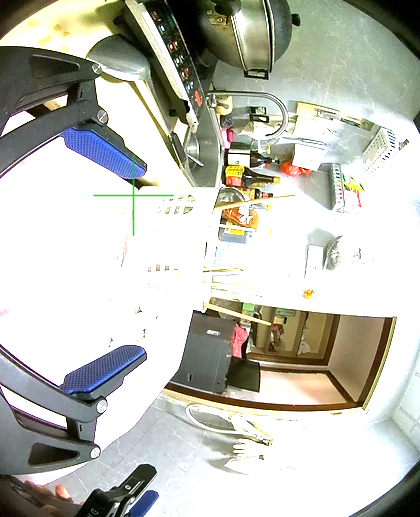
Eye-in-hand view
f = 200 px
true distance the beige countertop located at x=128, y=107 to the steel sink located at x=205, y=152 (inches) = 25.1
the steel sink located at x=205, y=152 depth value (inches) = 30.7
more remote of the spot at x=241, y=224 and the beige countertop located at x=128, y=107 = spot at x=241, y=224
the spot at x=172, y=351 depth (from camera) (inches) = 20.9
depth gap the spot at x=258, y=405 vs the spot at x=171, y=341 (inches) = 17.6
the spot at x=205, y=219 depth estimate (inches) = 10.2
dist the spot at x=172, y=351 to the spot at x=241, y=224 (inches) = 24.4
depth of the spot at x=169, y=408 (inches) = 38.4
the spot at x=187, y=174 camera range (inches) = 17.4
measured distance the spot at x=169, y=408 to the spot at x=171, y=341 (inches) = 33.1
